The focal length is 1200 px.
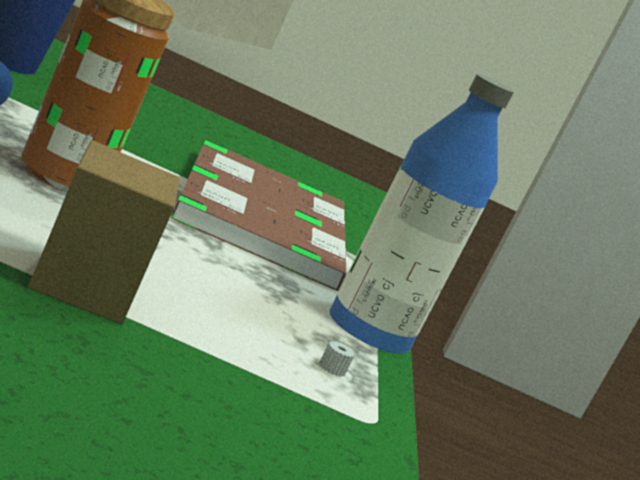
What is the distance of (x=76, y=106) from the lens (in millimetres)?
876

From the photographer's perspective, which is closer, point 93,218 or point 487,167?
point 93,218

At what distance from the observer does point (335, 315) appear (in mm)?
903

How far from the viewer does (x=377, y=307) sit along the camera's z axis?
881 millimetres

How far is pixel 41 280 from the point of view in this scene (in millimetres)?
719

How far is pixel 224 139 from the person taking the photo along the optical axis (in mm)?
1258

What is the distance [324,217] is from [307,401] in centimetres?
35.7

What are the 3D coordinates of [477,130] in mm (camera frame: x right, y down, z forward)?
(112, -78, 855)

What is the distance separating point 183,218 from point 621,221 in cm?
234.0

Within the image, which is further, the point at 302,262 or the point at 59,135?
the point at 302,262

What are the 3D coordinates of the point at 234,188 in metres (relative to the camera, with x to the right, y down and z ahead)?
(-0.074, -0.045, 1.044)

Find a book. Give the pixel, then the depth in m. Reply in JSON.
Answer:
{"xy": [265, 215], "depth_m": 1.012}

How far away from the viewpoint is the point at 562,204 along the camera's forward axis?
3.114 meters

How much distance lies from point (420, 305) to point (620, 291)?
2.397 metres

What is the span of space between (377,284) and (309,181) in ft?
1.281

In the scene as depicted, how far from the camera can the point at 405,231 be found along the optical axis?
866mm

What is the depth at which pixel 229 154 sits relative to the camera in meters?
1.141

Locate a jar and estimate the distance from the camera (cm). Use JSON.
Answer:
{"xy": [96, 84], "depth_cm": 87.1}

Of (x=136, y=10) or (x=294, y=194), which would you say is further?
(x=294, y=194)
